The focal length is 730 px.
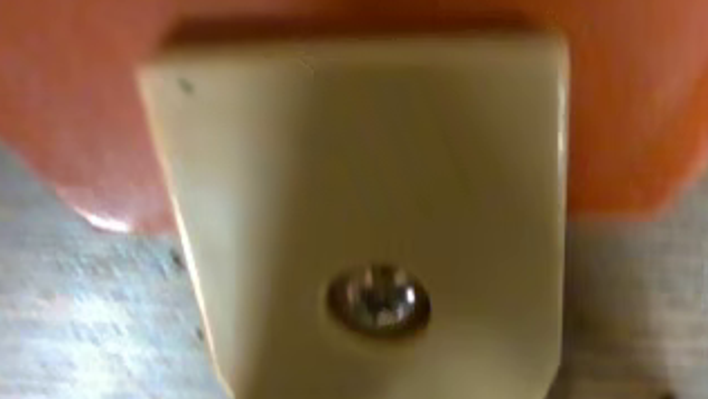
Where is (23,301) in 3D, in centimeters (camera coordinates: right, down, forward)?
(-3.8, 1.2, 9.5)

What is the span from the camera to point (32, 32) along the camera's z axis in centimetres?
6.2

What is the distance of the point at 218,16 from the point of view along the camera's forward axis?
0.188 feet

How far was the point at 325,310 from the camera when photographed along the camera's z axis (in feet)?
0.204

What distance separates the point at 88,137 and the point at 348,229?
2.4cm

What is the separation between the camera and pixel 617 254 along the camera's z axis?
78 millimetres

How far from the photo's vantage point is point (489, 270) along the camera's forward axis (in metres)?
0.058

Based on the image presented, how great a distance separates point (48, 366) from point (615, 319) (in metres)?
0.070

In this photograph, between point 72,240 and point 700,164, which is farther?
point 72,240

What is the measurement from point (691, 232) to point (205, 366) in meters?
0.061

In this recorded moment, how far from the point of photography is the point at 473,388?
0.212ft

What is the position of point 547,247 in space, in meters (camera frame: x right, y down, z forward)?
(0.015, 0.004, 0.056)

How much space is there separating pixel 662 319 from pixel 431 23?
0.163 feet

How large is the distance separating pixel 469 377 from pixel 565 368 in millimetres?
28

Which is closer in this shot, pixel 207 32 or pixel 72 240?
pixel 207 32

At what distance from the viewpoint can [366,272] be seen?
0.061m

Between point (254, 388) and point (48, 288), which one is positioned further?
point (48, 288)

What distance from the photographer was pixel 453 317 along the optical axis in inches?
2.39

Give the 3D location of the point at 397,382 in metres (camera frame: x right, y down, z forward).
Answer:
(0.004, 0.016, 0.065)

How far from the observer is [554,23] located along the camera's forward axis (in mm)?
54

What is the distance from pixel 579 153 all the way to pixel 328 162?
0.021m
